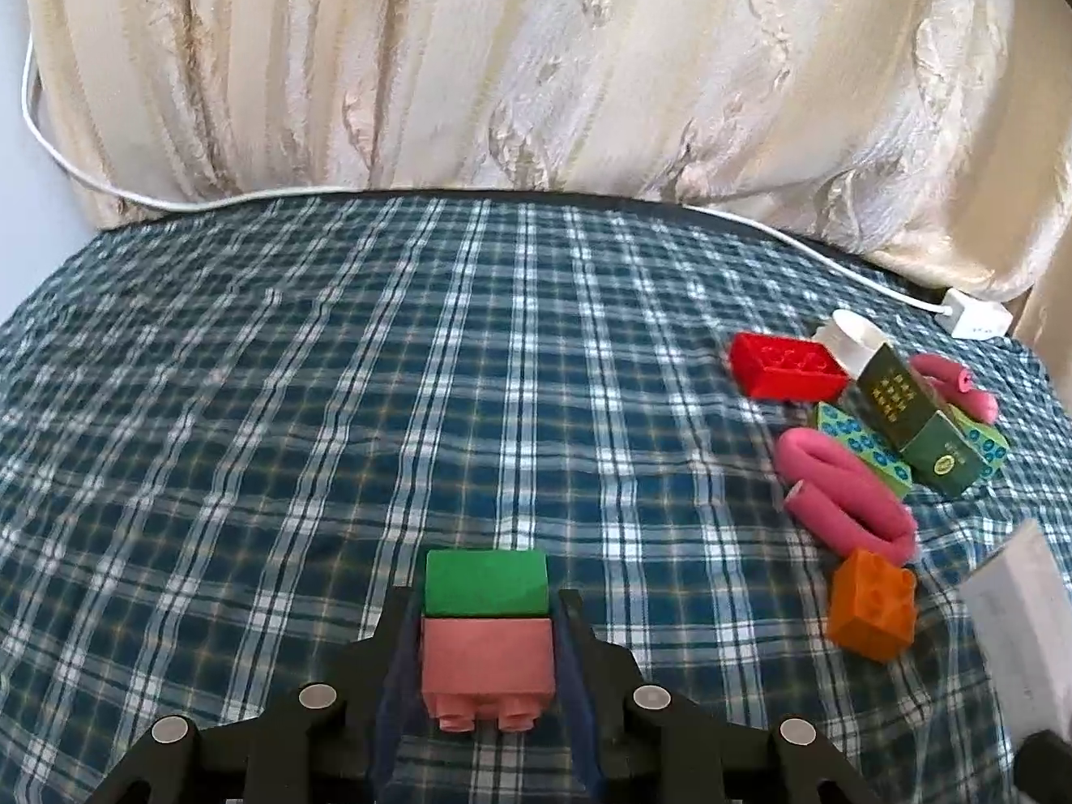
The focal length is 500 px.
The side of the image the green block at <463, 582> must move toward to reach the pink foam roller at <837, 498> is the right.
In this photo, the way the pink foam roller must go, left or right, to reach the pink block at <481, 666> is left.
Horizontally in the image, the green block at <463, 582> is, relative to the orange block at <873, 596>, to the left.
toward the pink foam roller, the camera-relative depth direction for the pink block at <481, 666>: farther
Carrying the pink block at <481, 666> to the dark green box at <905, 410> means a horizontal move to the right in the frame.
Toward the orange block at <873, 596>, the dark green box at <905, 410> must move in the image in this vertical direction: down.
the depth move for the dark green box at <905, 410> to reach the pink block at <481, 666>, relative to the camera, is closer
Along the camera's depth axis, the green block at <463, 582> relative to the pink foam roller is closer.
